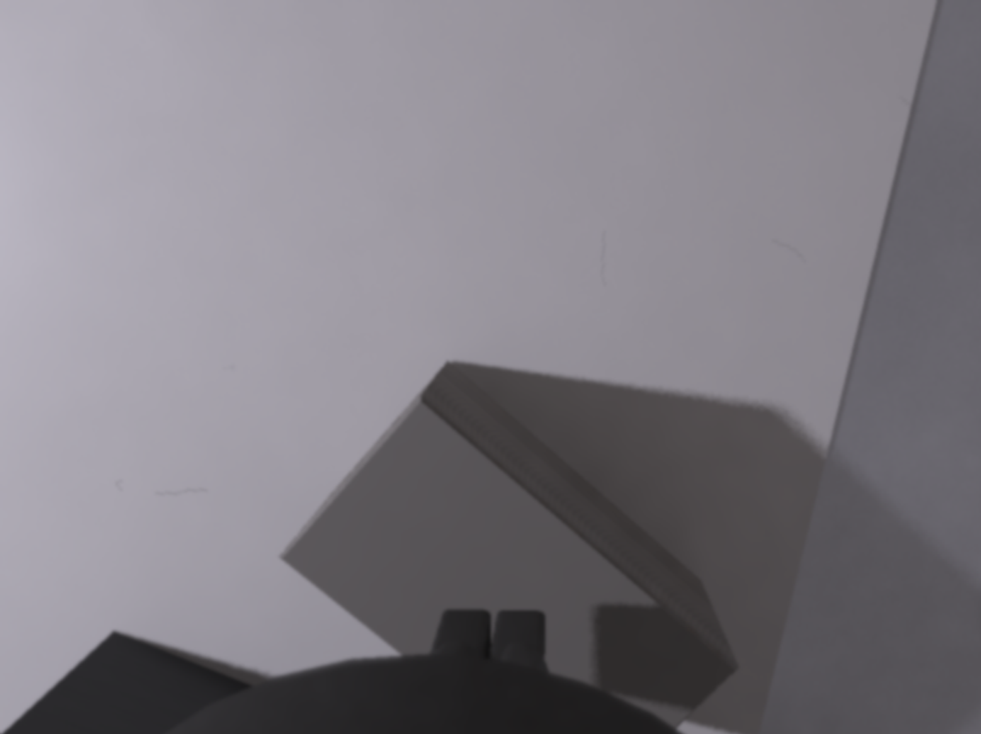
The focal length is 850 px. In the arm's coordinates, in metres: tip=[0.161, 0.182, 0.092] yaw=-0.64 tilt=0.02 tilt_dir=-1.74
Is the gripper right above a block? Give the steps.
Block: at (509, 546)
Spot straight below the gripper: (498, 619)
Offset right in the picture ≈ 0.001 m
Offset up in the picture ≈ 0.015 m
Picture right, in the arm's axes = (cos(yaw), sin(yaw)) = (cos(-0.64), sin(-0.64)) = (0.802, -0.597)
Picture up, in the arm's axes = (-sin(yaw), cos(yaw)) = (0.597, 0.802)
Move = offset right · picture right + offset up · picture up = 0.001 · (0.802, -0.597) + 0.015 · (0.597, 0.802) = (0.010, 0.011) m
New position = tip + move = (0.161, 0.182) + (0.010, 0.011) = (0.171, 0.193) m
Length of the move = √(0.010² + 0.011²) = 0.015 m
Lined up (within 0.02 m)? 0.015 < 0.02, so yes
